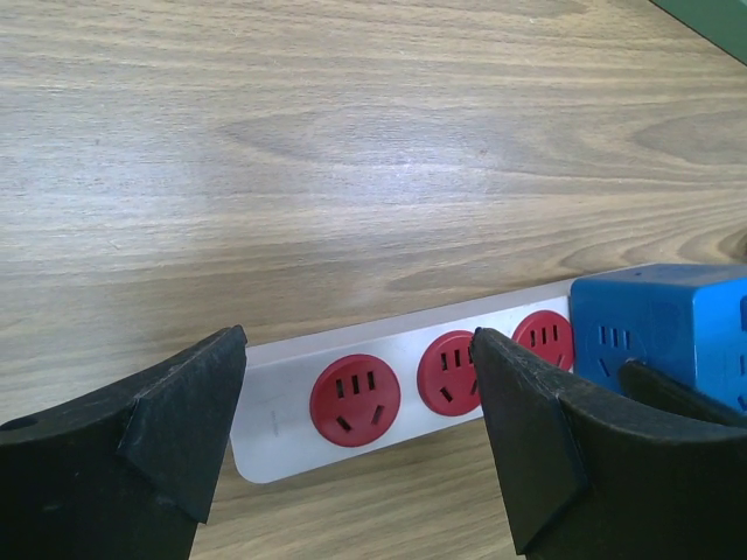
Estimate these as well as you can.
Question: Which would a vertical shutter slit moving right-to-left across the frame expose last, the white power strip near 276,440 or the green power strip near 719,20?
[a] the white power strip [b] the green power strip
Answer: a

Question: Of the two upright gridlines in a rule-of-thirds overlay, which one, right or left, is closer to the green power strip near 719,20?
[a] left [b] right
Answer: b

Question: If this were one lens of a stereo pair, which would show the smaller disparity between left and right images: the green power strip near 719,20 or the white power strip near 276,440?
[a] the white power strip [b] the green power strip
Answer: b

